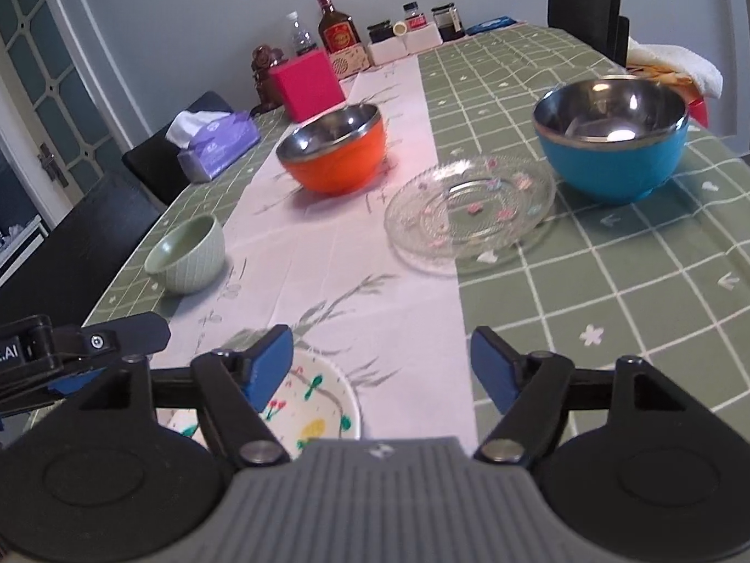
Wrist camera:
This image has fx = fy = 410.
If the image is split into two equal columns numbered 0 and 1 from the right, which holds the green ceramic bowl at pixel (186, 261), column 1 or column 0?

Column 1

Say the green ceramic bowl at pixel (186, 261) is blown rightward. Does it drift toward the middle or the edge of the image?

The middle

